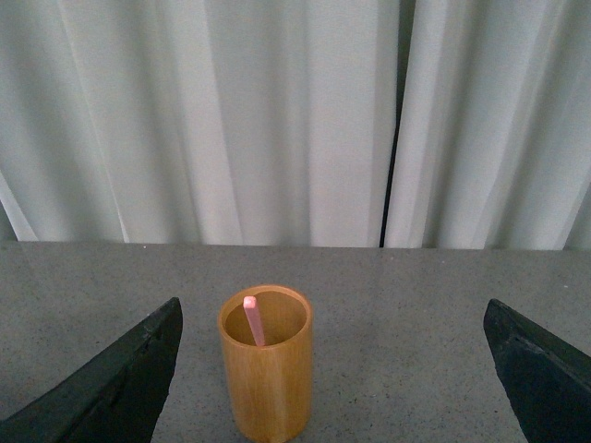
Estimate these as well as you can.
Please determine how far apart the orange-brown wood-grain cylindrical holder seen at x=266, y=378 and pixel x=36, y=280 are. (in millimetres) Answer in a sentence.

In the real scene, the orange-brown wood-grain cylindrical holder seen at x=266, y=378 and pixel x=36, y=280 are separated by 470 mm, point to point.

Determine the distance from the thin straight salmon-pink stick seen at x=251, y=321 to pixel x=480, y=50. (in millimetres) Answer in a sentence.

The real-world distance between the thin straight salmon-pink stick seen at x=251, y=321 and pixel x=480, y=50 is approximately 488 mm.

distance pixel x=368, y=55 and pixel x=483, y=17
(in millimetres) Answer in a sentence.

Pixel x=483, y=17 lies at a distance from pixel x=368, y=55 of about 160 mm.

